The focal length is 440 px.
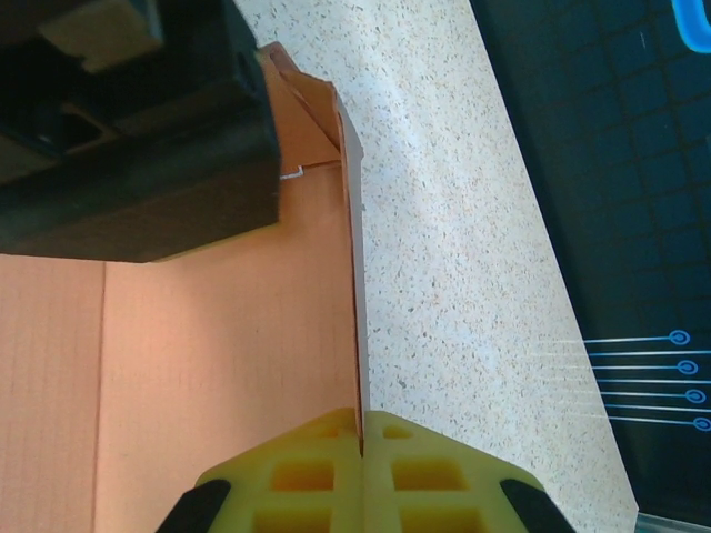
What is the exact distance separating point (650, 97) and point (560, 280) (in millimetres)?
190

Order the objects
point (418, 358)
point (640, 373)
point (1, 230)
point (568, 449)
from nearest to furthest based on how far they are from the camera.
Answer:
point (1, 230), point (418, 358), point (568, 449), point (640, 373)

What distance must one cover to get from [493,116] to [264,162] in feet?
1.27

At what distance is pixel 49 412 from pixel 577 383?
18.37 inches

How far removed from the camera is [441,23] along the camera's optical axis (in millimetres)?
364

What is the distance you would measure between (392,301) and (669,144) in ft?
1.02

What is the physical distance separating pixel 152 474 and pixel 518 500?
0.461 feet

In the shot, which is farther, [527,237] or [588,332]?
[588,332]

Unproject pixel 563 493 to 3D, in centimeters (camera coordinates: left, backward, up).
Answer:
(-19.2, -40.0, -20.7)

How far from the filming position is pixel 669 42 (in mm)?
356

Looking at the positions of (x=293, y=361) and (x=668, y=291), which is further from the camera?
(x=668, y=291)

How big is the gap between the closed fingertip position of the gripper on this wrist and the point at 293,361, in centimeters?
5.3

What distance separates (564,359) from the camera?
17.57 inches

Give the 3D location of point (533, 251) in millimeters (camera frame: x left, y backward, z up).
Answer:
(-174, -429, 19)

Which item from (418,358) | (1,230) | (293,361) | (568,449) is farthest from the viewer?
(568,449)

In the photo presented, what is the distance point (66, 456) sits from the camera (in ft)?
0.47

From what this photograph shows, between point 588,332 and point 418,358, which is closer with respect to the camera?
point 418,358

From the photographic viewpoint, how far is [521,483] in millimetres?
62

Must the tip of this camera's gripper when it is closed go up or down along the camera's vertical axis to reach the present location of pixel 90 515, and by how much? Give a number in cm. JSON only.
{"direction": "down", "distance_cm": 5.0}

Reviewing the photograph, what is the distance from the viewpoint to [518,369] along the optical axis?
0.37 m

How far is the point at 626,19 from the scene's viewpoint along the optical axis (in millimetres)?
366

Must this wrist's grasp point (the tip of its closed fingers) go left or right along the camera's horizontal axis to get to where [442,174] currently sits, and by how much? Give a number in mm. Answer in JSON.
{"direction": "right", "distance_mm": 64}

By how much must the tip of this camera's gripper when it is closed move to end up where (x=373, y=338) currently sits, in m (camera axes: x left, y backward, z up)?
(-0.008, -0.158, -0.004)

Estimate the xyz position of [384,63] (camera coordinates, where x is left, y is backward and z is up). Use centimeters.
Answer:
(-1.9, -29.8, 14.3)

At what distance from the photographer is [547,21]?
0.40m

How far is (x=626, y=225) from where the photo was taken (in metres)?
0.43
